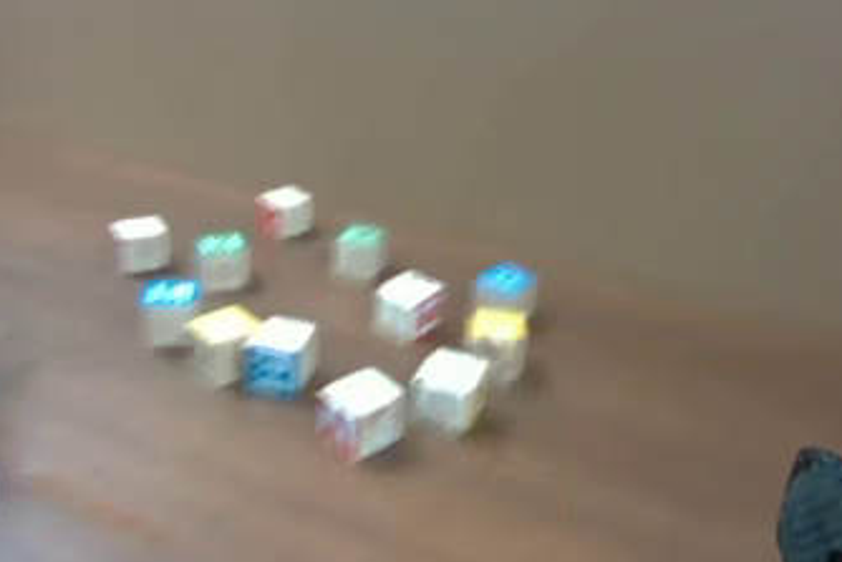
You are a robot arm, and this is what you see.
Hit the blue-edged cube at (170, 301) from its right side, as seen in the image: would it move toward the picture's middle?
No.
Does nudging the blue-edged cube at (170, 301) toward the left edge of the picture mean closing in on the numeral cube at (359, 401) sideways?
No.
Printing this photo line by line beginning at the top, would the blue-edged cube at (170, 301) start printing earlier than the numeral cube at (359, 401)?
Yes.
